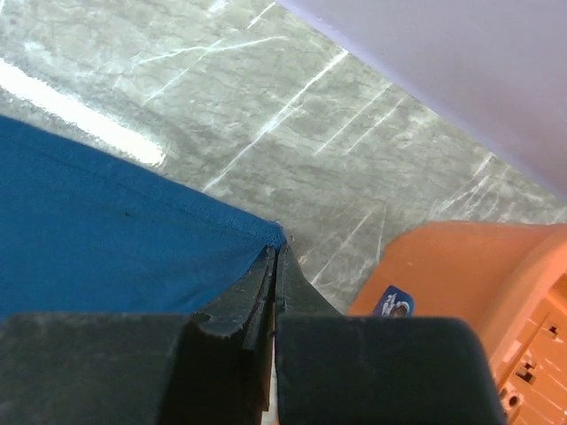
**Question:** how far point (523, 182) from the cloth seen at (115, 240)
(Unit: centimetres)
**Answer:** 36.2 cm

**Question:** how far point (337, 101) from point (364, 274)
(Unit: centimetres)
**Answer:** 14.8 cm

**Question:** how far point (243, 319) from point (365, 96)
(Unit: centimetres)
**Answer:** 25.7 cm

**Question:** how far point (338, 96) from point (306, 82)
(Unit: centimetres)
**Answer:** 2.8 cm

